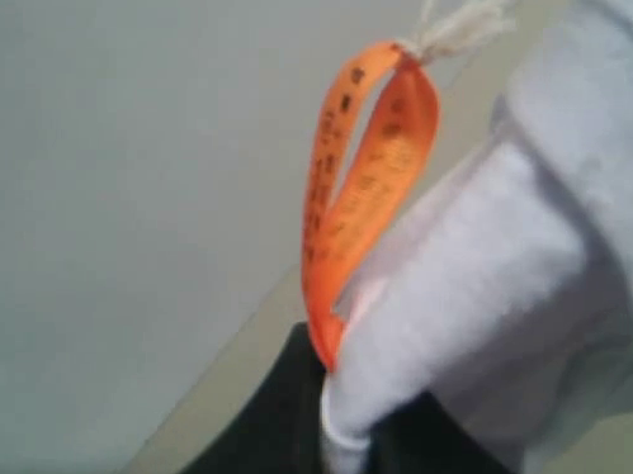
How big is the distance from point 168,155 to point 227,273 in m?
0.219

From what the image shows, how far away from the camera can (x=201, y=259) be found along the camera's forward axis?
0.730m

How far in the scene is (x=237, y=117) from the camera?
57.7cm

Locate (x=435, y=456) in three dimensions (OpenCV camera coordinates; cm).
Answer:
(1.4, 2.6, 7.4)

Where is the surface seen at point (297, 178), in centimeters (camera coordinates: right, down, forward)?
(-2.1, -6.4, 67.3)

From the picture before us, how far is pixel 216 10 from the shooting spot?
0.484 metres

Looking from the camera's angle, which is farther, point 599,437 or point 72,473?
point 72,473

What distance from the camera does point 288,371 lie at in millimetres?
96

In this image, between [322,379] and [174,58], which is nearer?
[322,379]

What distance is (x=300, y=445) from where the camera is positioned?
7.7cm

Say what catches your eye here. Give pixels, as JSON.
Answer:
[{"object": "orange neck tag", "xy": [359, 186]}, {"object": "white T-shirt", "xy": [492, 294]}]

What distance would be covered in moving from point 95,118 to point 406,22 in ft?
0.927

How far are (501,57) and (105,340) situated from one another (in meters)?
0.563

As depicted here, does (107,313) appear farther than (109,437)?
No

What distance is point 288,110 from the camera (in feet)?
1.942

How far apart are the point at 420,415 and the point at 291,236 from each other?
672 mm

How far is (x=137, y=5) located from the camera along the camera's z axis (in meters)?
0.461

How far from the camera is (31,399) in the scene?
2.743 ft
